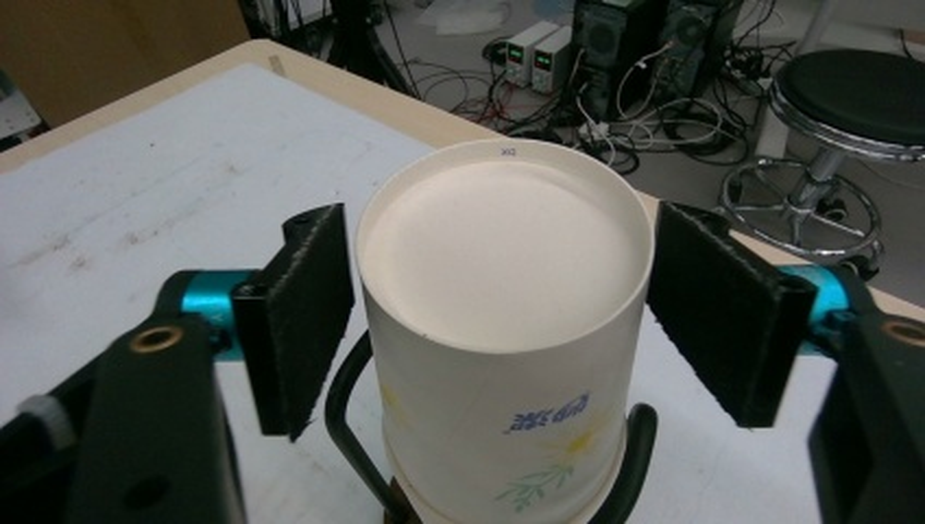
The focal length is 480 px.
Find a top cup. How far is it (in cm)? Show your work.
Pixel: (502, 234)
Endpoints: (369, 330), (638, 330)
Size in pixels = 638 − 369 = 269 px
Physical size ≈ 5.2 cm
Distance = focal length × physical size ÷ size in pixels = 480 × 5.2 ÷ 269 = 9.3 cm
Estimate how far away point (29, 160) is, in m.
0.47
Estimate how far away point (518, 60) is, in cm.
171.0
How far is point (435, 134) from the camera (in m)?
0.46
